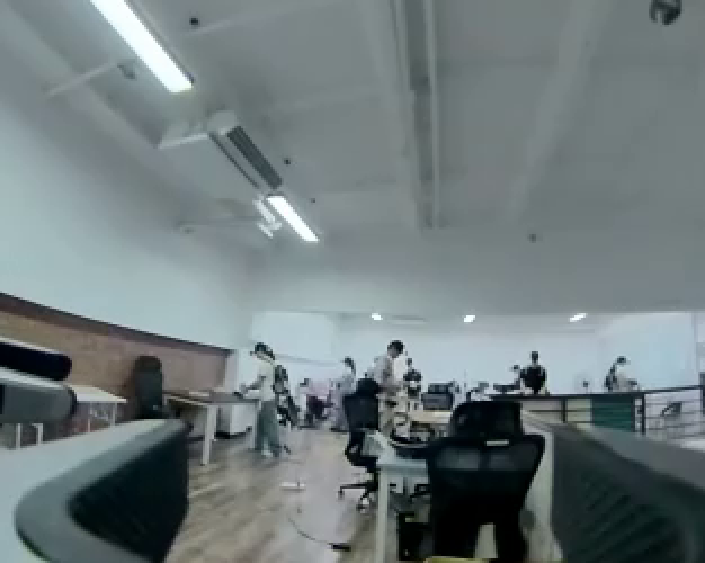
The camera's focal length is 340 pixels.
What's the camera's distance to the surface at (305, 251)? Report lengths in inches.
About 207 inches.
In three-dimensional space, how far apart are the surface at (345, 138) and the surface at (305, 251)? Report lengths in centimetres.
roughly 236 centimetres
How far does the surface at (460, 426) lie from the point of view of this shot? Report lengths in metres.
Approximately 1.28 metres.
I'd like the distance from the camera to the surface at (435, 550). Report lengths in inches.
I'd estimate 46 inches.
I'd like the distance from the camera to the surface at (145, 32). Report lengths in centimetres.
It's roughly 149 centimetres from the lens.
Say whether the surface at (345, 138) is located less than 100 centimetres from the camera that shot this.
No.
